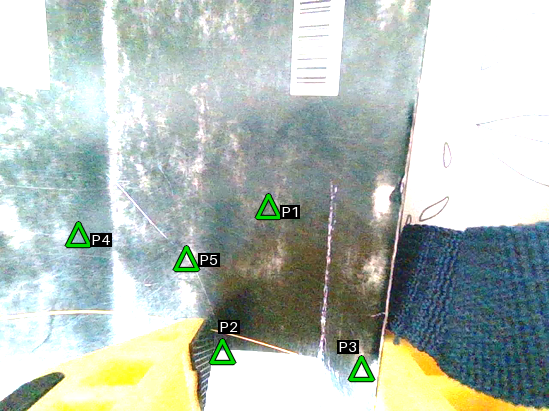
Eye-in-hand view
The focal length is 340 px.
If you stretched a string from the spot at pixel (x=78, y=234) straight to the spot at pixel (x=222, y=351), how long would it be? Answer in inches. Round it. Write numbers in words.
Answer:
Two inches
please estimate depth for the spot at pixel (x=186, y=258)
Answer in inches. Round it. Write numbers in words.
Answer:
Four inches
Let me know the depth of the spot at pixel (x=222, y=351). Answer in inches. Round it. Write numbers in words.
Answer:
Four inches
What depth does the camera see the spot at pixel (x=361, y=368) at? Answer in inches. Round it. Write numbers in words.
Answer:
Three inches
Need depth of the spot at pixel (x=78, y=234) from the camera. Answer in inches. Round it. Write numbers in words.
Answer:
Four inches
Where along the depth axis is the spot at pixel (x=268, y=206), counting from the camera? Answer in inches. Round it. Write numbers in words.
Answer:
Three inches
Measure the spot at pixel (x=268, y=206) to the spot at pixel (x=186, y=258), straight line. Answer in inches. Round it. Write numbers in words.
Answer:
One inch
